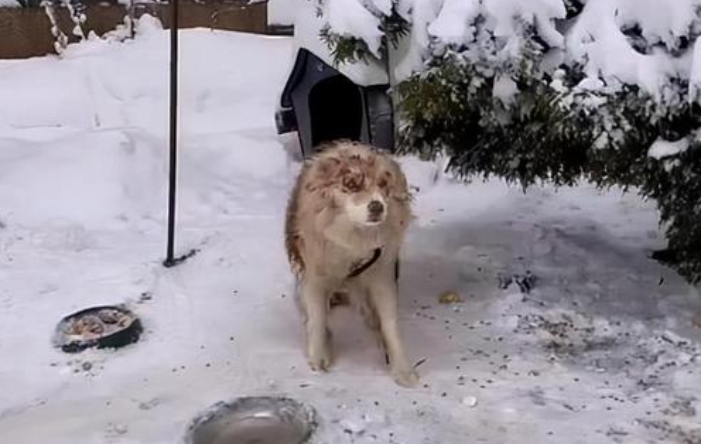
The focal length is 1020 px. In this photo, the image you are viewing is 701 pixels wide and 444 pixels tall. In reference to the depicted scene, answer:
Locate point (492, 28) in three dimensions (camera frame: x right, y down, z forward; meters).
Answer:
(0.49, -0.66, 3.48)

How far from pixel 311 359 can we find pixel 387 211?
61cm

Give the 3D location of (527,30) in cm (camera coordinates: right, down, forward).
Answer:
(60, -65, 345)

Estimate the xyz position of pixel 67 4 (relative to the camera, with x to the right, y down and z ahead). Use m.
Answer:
(-1.99, -1.52, 7.19)

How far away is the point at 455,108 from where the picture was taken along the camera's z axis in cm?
368

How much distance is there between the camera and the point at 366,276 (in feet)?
11.6

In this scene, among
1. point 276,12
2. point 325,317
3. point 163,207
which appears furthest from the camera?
point 276,12

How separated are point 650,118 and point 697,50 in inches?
10.2

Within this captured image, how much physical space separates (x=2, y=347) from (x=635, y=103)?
2433 millimetres

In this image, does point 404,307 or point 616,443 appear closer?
point 616,443

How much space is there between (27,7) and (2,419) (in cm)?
445

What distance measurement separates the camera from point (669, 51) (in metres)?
3.31

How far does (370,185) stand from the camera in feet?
10.9

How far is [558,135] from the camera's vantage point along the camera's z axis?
3456 mm

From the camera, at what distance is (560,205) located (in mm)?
5164

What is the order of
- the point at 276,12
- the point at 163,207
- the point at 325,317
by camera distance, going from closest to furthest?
the point at 325,317 → the point at 163,207 → the point at 276,12

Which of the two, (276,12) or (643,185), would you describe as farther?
(276,12)

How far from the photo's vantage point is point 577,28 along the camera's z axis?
3437mm

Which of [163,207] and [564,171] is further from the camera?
[163,207]

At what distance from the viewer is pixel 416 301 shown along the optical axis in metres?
4.14

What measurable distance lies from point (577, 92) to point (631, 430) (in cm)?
109

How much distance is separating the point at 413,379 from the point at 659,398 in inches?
31.8

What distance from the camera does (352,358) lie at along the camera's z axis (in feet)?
12.1
